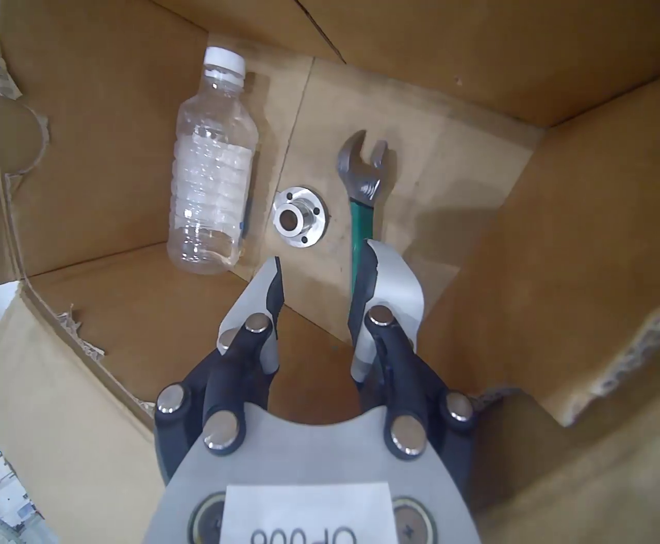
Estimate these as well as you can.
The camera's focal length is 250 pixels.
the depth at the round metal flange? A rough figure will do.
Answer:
About 0.21 metres.
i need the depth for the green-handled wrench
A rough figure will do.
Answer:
0.18 metres or so.
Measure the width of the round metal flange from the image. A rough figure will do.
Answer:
0.05 metres or so.
